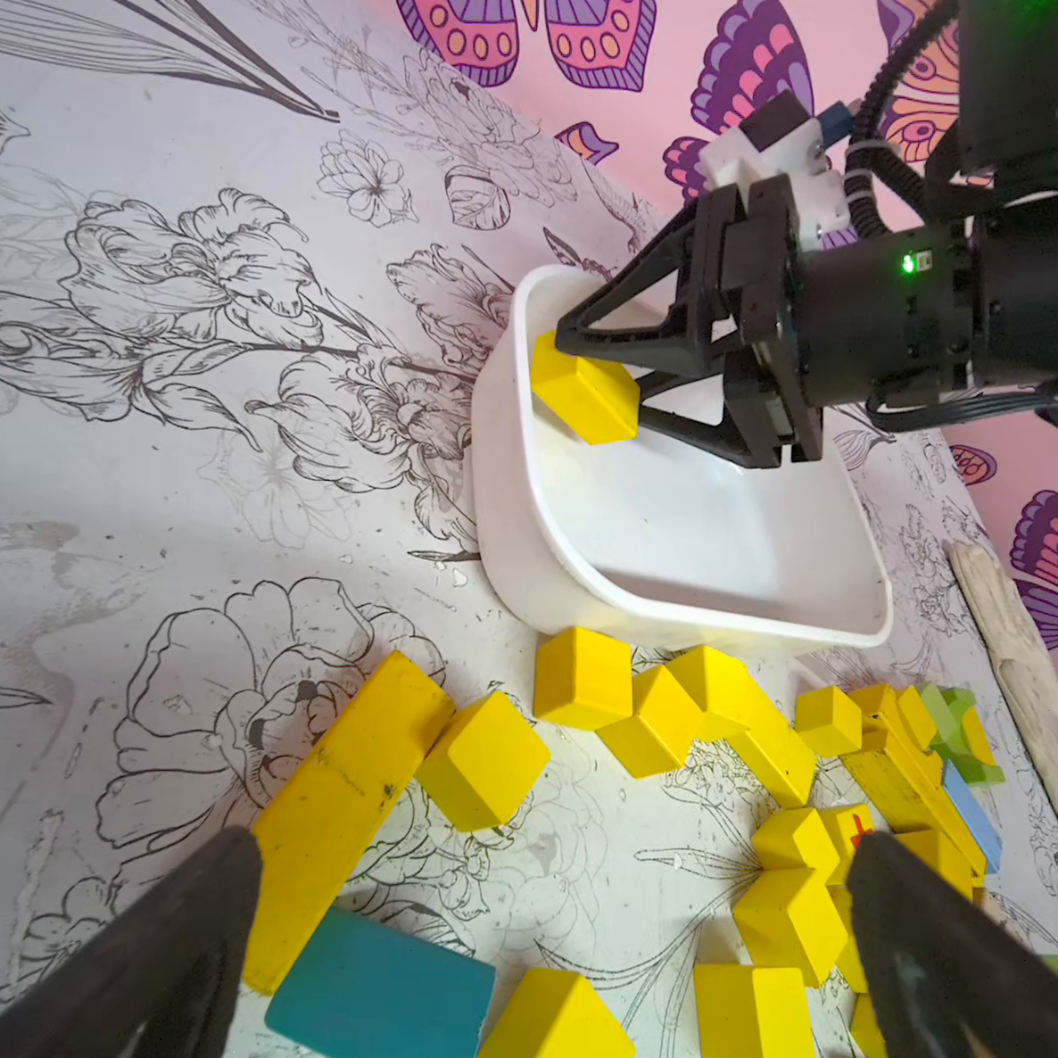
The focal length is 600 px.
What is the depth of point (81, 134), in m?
0.243
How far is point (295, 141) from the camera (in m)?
0.312
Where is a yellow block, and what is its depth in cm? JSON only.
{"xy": [583, 393], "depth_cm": 29.8}
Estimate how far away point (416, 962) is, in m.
0.164
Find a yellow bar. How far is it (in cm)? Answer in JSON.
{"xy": [343, 797], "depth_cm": 18.1}
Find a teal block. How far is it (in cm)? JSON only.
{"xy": [380, 991], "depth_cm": 16.0}
